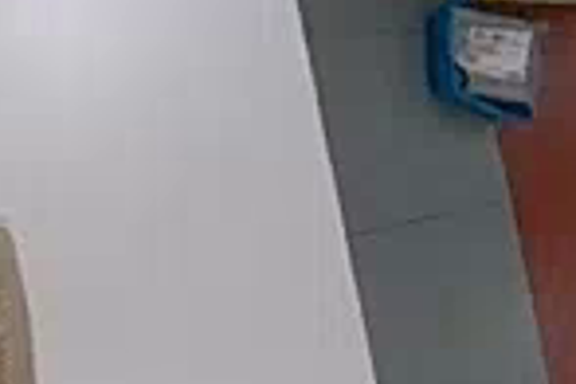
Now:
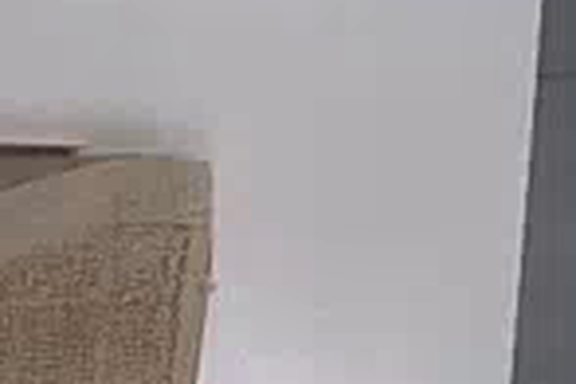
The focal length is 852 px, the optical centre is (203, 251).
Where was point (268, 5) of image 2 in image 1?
[110, 151]
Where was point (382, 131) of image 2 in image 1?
[218, 233]
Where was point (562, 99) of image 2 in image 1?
[386, 250]
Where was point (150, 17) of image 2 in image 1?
[23, 170]
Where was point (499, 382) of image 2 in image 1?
out of view
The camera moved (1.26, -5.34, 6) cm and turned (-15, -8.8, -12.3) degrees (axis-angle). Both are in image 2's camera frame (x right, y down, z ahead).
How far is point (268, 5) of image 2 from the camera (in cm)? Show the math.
Match in image 1: (110, 151)
Lens distortion: small
With the camera's turn undone = (110, 151) rotated by (15, 8.8, 12.3) degrees = (289, -91)
Parallax in y = -91 − 5 = -96 px
Pixels from centre = -91 − 251 = -342 px
Depth = (focal length × move down − pixels from centre × move ahead) ÷ parallax = (852 × (-5.34) − (-342) × 6) ÷ (-96) = (-4549.68 − (-2052)) ÷ (-96) = -2497.68 ÷ (-96) = 26.0 cm
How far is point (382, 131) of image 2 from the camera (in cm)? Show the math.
Match in image 1: (218, 233)
Lens distortion: small
With the camera's turn undone = (218, 233) rotated by (15, 8.8, 12.3) degrees = (382, 21)
Parallax in y = 21 − 131 = -110 px
Pixels from centre = 21 − 251 = -230 px
Depth = (focal length × move down − pixels from centre × move ahead) ÷ parallax = (852 × (-5.34) − (-230) × 6) ÷ (-110) = (-4549.68 − (-1380)) ÷ (-110) = -3169.68 ÷ (-110) = 28.8 cm
